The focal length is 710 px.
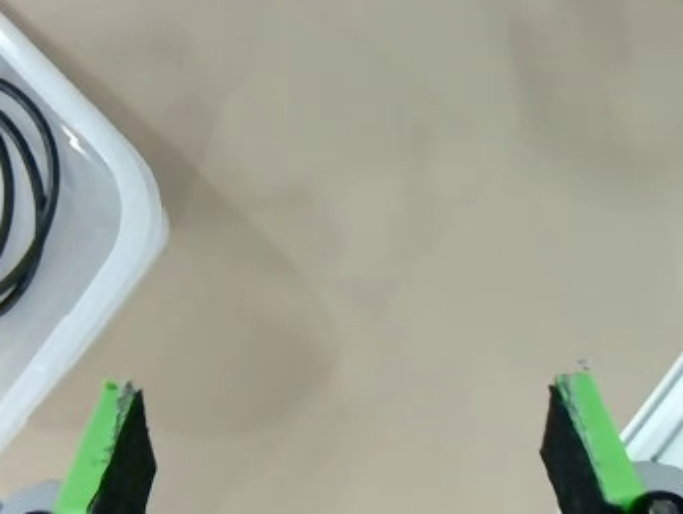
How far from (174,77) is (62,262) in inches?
4.77

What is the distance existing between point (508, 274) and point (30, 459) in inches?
11.58

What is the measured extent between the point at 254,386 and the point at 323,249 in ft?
0.27

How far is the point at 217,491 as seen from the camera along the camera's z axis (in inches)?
14.96

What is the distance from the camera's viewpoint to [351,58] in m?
0.38

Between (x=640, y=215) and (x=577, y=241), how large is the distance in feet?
0.13

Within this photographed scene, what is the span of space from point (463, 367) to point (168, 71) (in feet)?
0.76

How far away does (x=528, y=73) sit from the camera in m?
0.38

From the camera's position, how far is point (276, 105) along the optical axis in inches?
15.03

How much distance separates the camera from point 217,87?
38.3 centimetres

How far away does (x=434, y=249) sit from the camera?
0.38m

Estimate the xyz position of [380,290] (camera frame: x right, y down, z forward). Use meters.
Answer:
(0.021, 0.018, 0.379)

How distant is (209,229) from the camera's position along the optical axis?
382mm

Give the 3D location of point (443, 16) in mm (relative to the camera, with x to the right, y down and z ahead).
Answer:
(57, -133, 379)

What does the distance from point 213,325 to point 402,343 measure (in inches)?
4.01

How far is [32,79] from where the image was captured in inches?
10.93

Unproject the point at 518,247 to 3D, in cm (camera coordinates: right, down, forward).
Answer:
(9.5, -0.5, 37.7)

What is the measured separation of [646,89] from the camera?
1.231 feet
